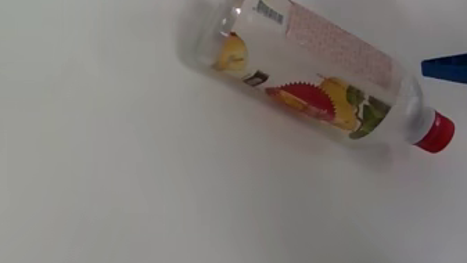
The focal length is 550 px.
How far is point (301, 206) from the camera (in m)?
0.401
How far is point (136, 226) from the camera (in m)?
0.346
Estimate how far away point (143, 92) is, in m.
0.384
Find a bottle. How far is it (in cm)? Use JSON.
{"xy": [300, 60], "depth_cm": 37.6}
